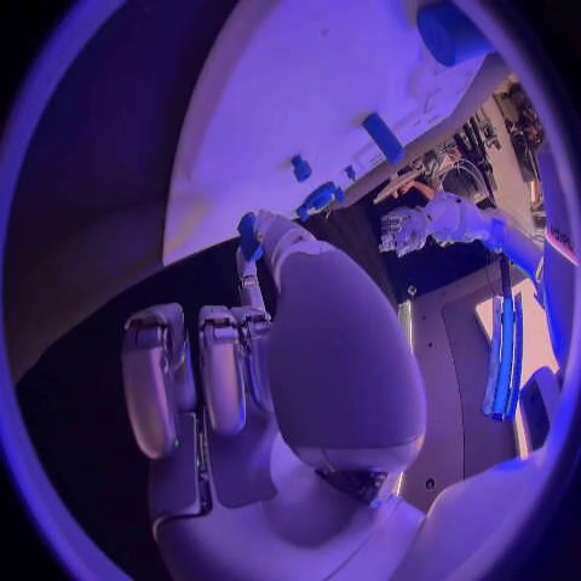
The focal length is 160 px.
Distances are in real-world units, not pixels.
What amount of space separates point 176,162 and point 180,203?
1.08 inches

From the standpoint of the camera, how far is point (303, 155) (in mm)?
113

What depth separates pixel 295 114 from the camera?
0.222 ft

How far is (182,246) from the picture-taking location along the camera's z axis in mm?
143

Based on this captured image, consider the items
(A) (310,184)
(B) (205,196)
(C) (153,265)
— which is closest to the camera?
(B) (205,196)

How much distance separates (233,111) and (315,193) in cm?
22.2

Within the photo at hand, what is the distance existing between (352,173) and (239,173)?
21.5cm

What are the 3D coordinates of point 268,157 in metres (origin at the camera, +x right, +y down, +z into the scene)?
(-0.011, -0.068, 0.093)

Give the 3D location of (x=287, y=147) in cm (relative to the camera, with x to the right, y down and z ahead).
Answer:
(0.1, -7.4, 9.2)

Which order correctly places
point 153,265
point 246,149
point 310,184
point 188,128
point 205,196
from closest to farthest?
1. point 188,128
2. point 246,149
3. point 205,196
4. point 153,265
5. point 310,184

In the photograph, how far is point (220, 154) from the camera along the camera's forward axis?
0.069m

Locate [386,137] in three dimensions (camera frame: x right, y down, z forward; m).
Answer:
(0.080, -0.097, 0.094)

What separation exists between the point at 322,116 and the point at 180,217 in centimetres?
11.3

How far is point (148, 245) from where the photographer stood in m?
0.110

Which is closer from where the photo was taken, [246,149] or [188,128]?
[188,128]

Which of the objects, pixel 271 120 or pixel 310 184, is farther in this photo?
pixel 310 184

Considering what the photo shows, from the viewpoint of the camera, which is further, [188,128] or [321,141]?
[321,141]

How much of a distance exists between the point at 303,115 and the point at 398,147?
84mm

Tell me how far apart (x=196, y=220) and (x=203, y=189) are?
4.0cm

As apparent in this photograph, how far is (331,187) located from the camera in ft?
0.810

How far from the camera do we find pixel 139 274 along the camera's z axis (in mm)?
132

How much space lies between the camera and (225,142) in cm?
6.3

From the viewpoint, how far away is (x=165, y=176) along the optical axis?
72mm
